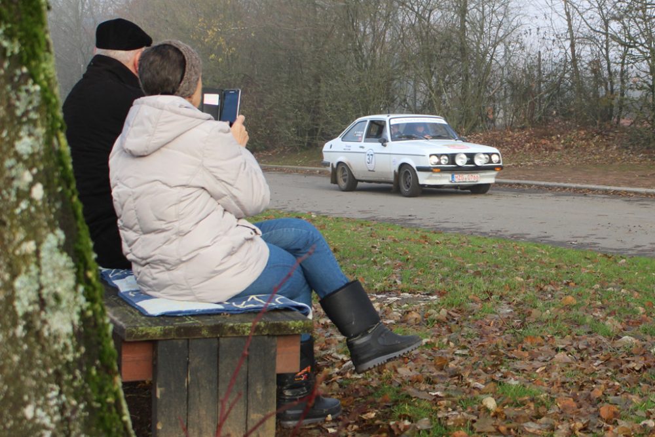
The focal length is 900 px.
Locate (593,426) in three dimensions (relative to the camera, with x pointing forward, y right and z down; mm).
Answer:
(3947, 1168, 916)

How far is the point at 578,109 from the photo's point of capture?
28.4m

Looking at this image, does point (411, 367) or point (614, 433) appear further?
point (411, 367)

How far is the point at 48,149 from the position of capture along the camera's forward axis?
179cm

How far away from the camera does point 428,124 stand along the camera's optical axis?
19047 mm

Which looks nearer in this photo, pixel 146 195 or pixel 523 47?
pixel 146 195

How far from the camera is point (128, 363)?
3.43 metres

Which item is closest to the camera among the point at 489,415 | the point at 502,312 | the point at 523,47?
the point at 489,415

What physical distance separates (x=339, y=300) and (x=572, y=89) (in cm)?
2640

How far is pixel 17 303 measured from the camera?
1770mm

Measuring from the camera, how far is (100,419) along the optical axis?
1.84 meters

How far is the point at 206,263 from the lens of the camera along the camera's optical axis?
3.63 metres

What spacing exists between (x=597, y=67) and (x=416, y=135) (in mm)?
11372

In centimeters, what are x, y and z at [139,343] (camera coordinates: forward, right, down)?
(343, -72, 48)

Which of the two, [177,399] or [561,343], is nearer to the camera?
[177,399]

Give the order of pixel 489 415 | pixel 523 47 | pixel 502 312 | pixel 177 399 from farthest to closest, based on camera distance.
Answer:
pixel 523 47
pixel 502 312
pixel 489 415
pixel 177 399

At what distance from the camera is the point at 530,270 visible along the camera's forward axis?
817cm

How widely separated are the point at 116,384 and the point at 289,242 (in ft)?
7.52

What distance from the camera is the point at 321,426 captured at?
13.4 feet

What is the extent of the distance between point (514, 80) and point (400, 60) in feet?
12.6

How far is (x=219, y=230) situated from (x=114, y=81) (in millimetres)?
1400

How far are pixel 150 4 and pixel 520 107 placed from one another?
2029 centimetres

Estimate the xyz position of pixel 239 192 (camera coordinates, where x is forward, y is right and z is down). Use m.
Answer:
(3.72, -0.37, -0.11)
